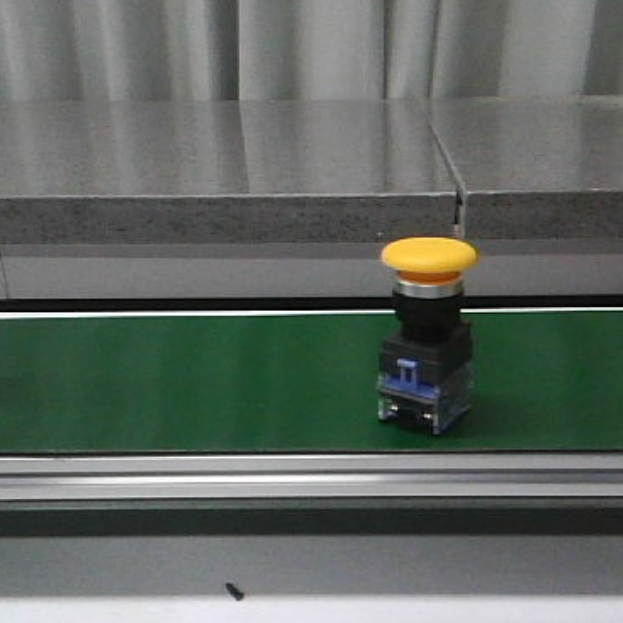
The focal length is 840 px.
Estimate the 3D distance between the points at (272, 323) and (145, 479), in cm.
14.3
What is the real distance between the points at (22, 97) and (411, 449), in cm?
114.6
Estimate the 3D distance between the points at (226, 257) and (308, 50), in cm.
68.0
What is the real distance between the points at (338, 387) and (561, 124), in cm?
100.3
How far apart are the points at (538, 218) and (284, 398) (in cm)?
34.1
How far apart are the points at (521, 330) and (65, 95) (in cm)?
107.2
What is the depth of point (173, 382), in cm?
39.7
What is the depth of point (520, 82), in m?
1.253
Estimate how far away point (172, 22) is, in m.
1.285
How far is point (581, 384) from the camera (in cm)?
38.6
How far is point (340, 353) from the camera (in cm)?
42.8
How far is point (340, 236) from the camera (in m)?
0.661
